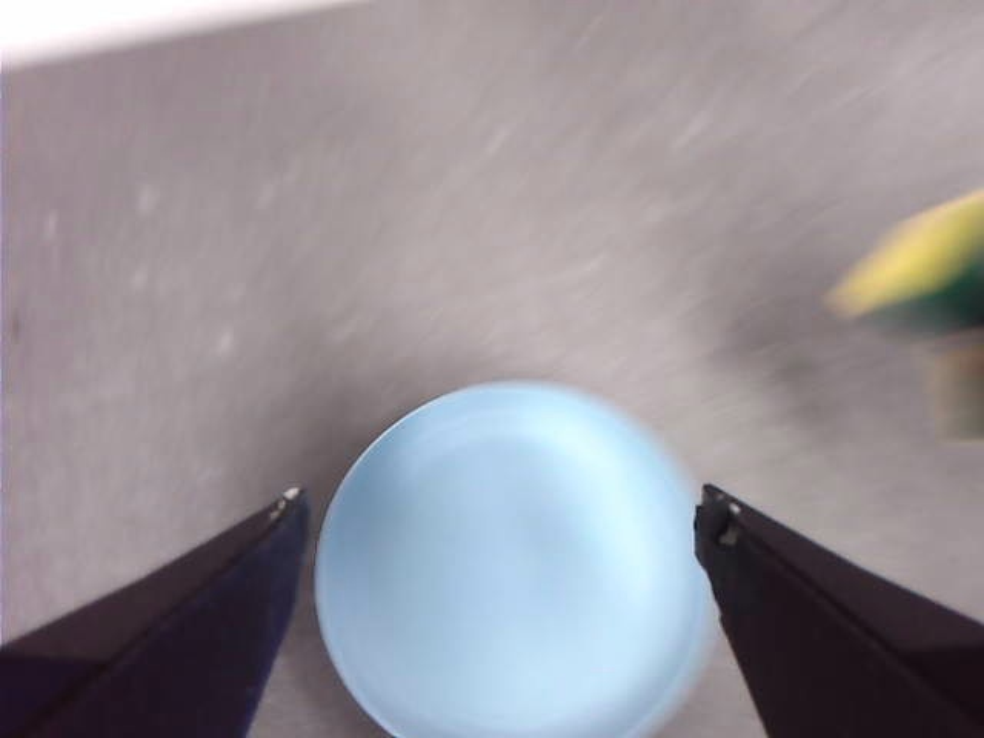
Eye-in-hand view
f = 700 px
axial distance tip to the plate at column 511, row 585 ... 19.2 cm
the plate alignment move from the gripper's centerline ... right 0.4 cm, then down 16.4 cm
